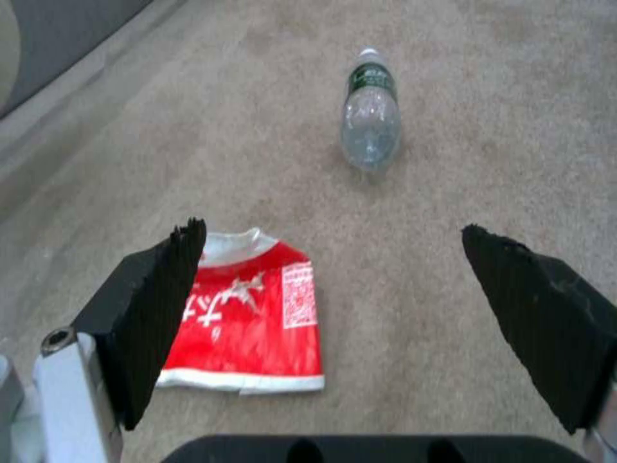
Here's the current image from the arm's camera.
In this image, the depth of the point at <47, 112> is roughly 646 millimeters.
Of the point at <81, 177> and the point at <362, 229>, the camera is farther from the point at <81, 177>.
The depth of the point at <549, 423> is 184 millimeters.
